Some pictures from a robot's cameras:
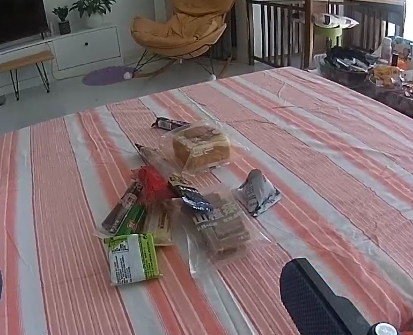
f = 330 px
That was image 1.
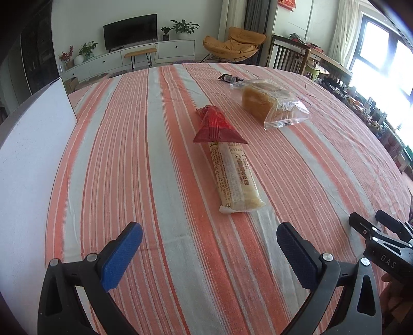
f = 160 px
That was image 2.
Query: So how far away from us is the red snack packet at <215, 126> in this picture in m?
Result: It's 0.14 metres away.
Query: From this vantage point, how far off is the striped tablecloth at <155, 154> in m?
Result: About 0.18 metres from the camera.
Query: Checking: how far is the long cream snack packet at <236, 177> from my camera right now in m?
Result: About 0.14 metres from the camera.
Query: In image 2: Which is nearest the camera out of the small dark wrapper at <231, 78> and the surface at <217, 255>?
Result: That would be the surface at <217, 255>.
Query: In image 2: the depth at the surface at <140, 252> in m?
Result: Roughly 0.11 metres from the viewpoint.
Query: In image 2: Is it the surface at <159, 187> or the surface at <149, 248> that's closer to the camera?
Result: The surface at <149, 248> is closer.
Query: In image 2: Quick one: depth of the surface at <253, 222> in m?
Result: Somewhere near 0.14 metres.
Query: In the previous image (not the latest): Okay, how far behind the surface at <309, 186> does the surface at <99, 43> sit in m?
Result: 2.25 metres behind.
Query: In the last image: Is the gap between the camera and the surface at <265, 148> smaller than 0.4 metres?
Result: yes
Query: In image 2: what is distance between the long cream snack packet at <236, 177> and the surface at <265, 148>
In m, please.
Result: Just about 0.08 metres.
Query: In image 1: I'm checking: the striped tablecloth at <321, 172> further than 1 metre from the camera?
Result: no
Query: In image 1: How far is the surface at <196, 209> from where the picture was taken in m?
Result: About 0.42 metres.
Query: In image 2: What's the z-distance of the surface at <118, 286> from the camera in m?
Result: 0.09 metres from the camera.
